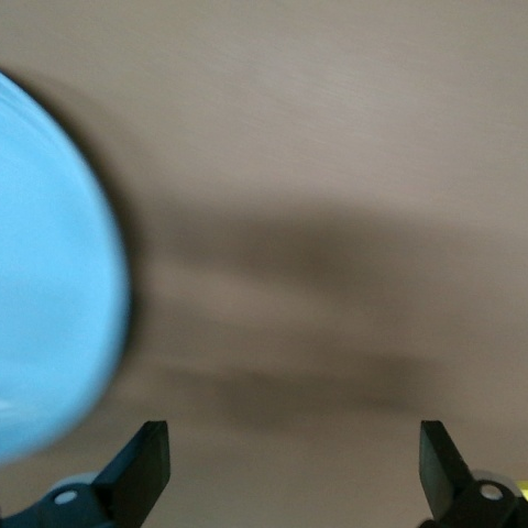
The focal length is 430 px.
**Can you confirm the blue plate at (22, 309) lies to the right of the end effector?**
no

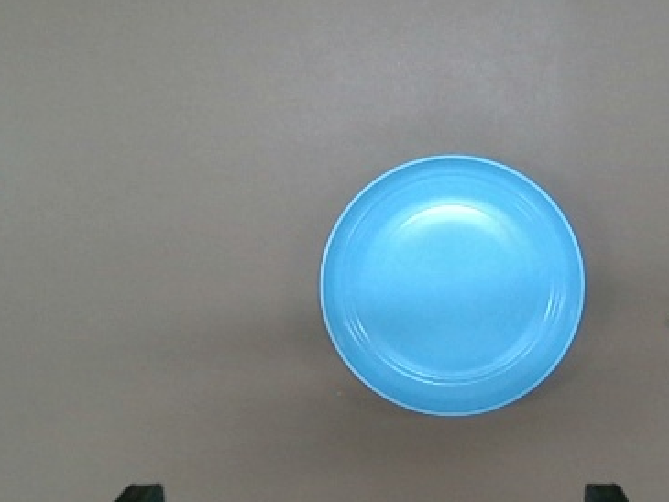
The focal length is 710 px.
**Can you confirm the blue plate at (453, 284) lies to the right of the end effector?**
yes

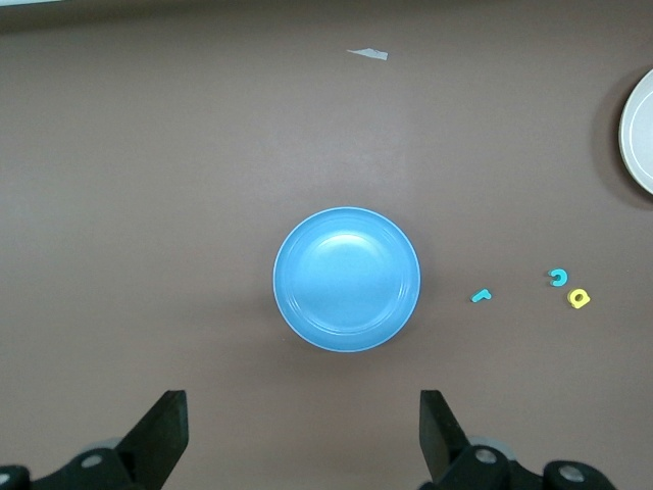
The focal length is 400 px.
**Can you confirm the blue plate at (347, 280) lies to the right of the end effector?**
yes

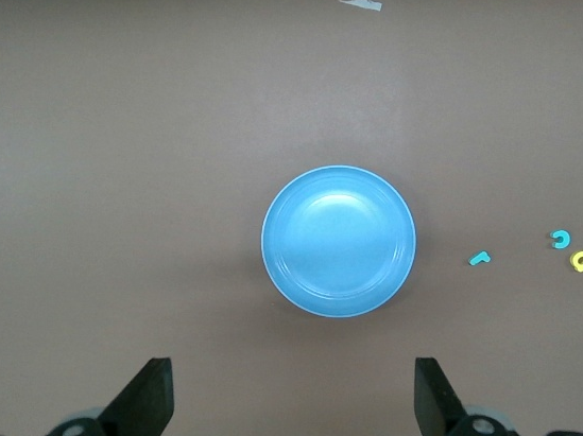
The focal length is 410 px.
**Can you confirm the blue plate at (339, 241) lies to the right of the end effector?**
yes

